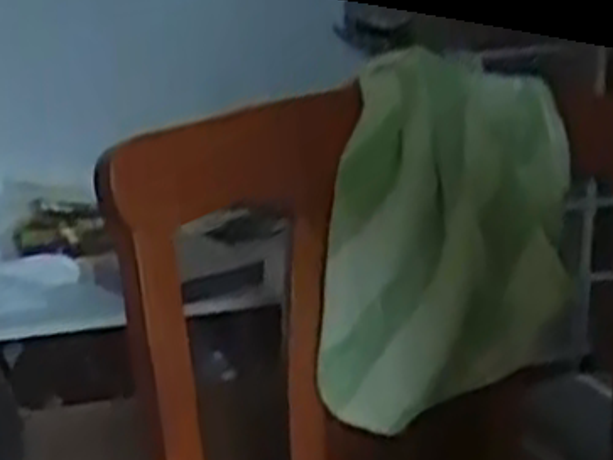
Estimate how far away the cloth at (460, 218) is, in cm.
92.7
